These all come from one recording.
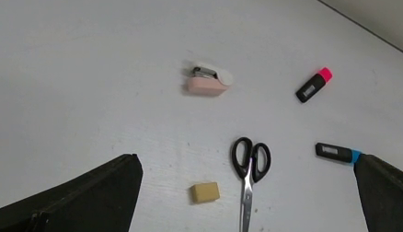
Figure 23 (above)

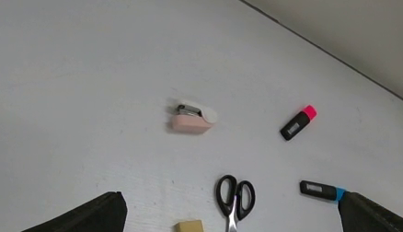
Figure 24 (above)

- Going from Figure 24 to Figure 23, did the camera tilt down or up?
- down
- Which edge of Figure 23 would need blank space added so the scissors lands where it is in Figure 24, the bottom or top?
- top
